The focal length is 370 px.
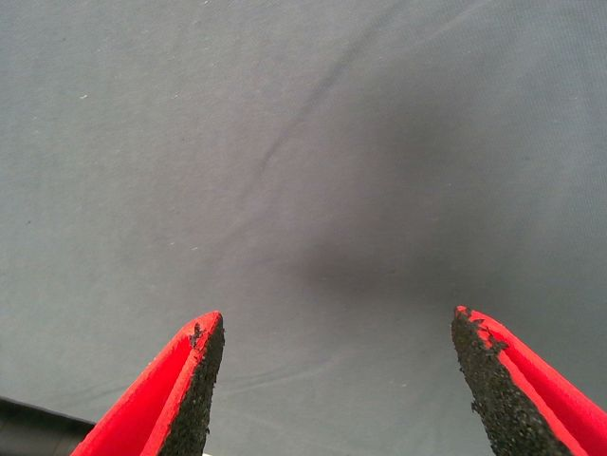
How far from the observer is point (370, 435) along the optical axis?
24.5 centimetres

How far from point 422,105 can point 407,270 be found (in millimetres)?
83

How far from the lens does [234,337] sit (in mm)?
213

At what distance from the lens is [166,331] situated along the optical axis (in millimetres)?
212

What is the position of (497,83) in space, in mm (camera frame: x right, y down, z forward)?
(79, -59, 152)

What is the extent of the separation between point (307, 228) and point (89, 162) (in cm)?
10.8

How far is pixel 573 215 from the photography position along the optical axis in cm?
17.5

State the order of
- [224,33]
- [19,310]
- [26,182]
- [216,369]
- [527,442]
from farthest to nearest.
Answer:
1. [19,310]
2. [26,182]
3. [224,33]
4. [216,369]
5. [527,442]

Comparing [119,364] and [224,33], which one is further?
[119,364]

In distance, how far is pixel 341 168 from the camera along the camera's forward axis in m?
0.169

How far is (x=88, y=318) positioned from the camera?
0.687ft

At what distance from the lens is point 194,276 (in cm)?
19.6

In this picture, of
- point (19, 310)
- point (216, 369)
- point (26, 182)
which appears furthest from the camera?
point (19, 310)

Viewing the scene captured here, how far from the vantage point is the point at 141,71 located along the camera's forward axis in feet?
0.504

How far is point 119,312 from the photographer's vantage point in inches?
8.15

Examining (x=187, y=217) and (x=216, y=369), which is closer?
(x=216, y=369)

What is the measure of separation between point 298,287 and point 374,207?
6.0cm

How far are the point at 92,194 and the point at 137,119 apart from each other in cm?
4.7

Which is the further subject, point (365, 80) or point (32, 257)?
point (32, 257)

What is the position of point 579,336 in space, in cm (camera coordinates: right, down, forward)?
(15.4, 6.5, 20.5)

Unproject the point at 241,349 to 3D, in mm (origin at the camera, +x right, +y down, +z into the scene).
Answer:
(-40, 75, 217)

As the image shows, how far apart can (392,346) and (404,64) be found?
0.497 feet

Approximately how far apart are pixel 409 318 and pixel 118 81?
0.186 metres
